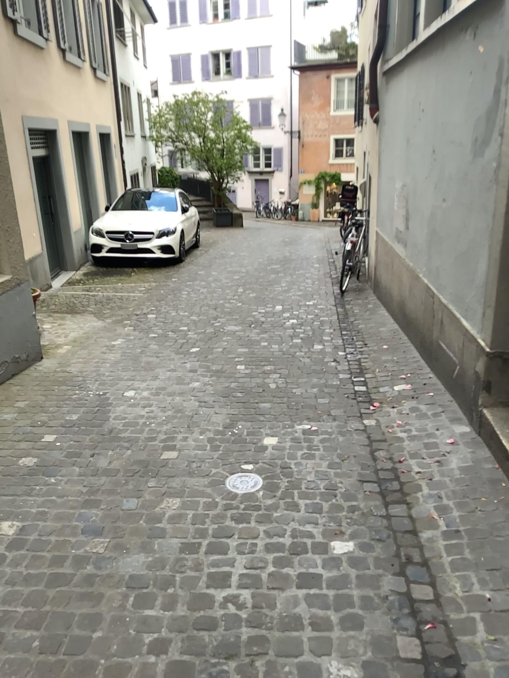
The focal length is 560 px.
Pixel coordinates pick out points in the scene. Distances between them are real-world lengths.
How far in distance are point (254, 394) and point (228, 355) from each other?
0.88 m

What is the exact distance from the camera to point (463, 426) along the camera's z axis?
10.9 feet

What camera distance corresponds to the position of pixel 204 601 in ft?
6.79

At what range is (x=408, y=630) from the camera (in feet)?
6.29

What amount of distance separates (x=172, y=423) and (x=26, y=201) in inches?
96.0

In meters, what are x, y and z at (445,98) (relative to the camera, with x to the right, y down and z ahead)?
(1.29, -1.57, 3.74)

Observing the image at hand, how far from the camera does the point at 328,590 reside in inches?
83.0

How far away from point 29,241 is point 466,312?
139 inches

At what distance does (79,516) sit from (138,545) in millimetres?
382

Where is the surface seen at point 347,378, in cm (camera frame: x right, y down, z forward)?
(71, 36, 425)

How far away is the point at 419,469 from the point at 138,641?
1680 mm

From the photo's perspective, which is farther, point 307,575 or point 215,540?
point 215,540

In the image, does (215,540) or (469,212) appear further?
(469,212)

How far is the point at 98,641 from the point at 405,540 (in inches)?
50.9

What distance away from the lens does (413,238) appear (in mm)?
4773

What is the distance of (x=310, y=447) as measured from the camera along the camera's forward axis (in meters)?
3.25

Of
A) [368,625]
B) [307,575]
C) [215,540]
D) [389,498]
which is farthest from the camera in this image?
[389,498]

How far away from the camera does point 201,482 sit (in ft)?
9.53

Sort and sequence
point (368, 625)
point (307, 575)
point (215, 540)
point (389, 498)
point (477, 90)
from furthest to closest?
point (477, 90), point (389, 498), point (215, 540), point (307, 575), point (368, 625)

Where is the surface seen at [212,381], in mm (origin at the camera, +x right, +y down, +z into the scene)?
(-316, 382, 4281)

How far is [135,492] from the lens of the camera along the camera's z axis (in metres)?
2.81

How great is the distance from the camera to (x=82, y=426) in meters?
3.58

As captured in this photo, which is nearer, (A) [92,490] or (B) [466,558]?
(B) [466,558]
